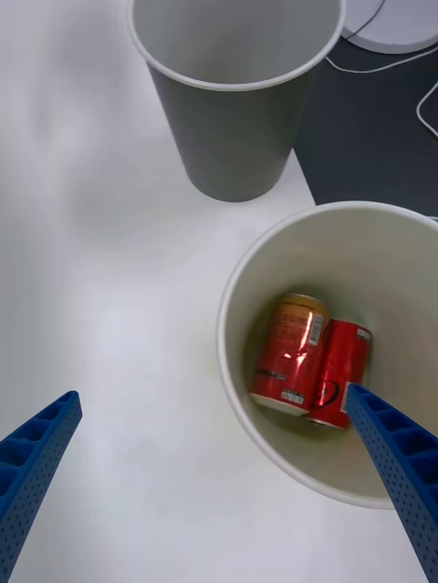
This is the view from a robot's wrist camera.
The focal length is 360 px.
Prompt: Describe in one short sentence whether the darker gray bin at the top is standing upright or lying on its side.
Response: The darker gray bin is standing upright.

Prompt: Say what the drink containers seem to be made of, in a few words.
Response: Thin metal, likely aluminum

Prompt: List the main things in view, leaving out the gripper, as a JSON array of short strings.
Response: ["gray bin", "white bin", "red and gold can", "red can", "white cable", "white surface", "dark gray surface"]

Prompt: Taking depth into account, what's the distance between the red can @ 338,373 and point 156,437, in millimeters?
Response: 238mm.

